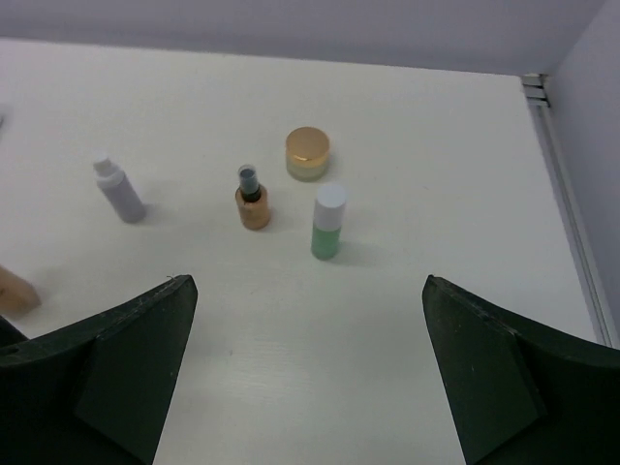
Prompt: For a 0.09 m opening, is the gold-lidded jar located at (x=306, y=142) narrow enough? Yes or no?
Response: yes

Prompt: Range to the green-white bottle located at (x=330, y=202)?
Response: roughly 0.354 m

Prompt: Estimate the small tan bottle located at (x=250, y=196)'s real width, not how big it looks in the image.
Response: roughly 0.035 m

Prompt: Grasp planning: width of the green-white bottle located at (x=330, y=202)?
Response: roughly 0.028 m

